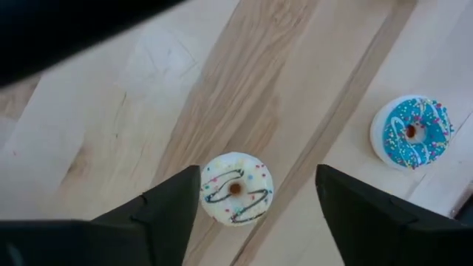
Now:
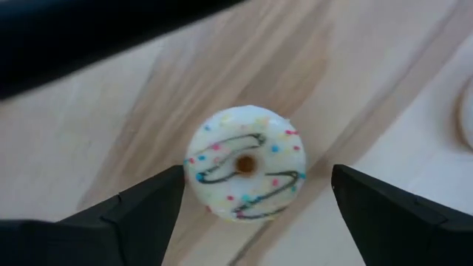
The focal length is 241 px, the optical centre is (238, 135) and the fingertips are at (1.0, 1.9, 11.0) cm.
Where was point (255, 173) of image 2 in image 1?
[241, 193]
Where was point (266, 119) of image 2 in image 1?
[243, 160]
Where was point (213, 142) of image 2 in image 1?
[213, 177]
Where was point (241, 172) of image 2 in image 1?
[232, 193]
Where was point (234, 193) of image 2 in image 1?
[229, 207]
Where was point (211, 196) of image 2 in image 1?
[215, 210]
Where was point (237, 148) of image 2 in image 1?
[228, 179]
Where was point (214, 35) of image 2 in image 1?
[207, 108]
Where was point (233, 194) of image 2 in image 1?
[229, 208]
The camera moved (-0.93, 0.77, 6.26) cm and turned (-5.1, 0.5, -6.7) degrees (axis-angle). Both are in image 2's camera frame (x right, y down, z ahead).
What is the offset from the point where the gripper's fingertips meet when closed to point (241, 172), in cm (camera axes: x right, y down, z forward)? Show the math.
Same point in image 1: (232, 193)
Lens distortion: small
With the camera's turn undone = (232, 193) rotated by (5.1, -0.5, 6.7) degrees = (225, 170)
Shift in x = 225 - 241 = -16 px
Pixels from centre = 225 - 238 = -13 px
Depth = (focal length × move right - pixels from centre × move ahead) / shift = (241 × (-0.93) - (-13) × 6.26) / (-16) = (-224.13 - (-81.38)) / (-16) = -142.75 / (-16) = 8.9 cm
Right of the camera = (x - centre x) × depth / focal length = (241 - 238) × 8.9 / 241 = 0.1 cm
Down from the camera = (y - centre y) × depth / focal length = (172 - 135) × 8.9 / 241 = 1.4 cm
From the fingertips = (right, down, depth) - fingertips = (0.1, 1.4, 8.9) - (1.0, 1.9, 11.0) = (-0.9, -0.5, -2.1) cm
If I closed now, would that point be between the fingertips? maybe
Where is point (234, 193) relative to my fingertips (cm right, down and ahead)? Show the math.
Same point in image 1: (229, 207)
Lens distortion: small, but the shift is too small to rely on once the turn is undone
Estimated depth ≈ 10.0 cm
Right of the camera = (x - centre x) × depth / focal length = (234 - 238) × 10.0 / 241 = -0.2 cm
Down from the camera = (y - centre y) × depth / focal length = (193 - 135) × 10.0 / 241 = 2.4 cm
From the fingertips = (right, down, depth) - fingertips = (-0.2, 2.4, 10.0) - (1.0, 1.9, 11.0) = (-1.2, 0.5, -1.0) cm
If I closed now, would that point be between the fingertips? yes
